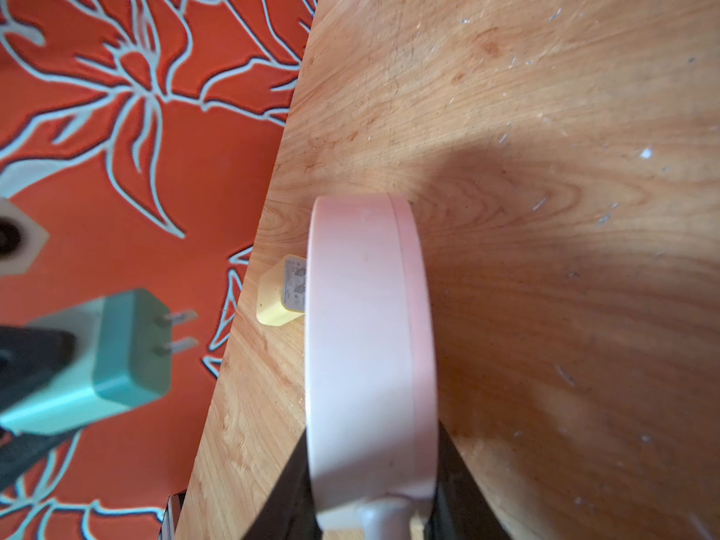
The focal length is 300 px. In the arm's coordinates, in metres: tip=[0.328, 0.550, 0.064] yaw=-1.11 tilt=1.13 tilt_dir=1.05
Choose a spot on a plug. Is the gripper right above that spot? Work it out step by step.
Plug: pixel (114, 377)
Where the gripper would land: (460, 428)
Gap right in the image: about -0.064 m
Gap up in the image: about 0.016 m
Image right, in the arm's axes = (cos(yaw), sin(yaw)) = (cos(-1.11), sin(-1.11)) = (0.445, -0.896)
Image up, in the arm's axes = (-sin(yaw), cos(yaw)) = (0.896, 0.445)
Move = gap right * image right + gap up * image up = -0.064 * (0.445, -0.896) + 0.016 * (0.896, 0.445) = (-0.014, 0.064) m
Target = tip + move = (0.328, 0.550) + (-0.014, 0.064) = (0.314, 0.614) m
Distance to move = sqrt((-0.014)^2 + 0.064^2) = 0.066 m
Lined up (within 0.02 m)? 0.066 >= 0.02, so no
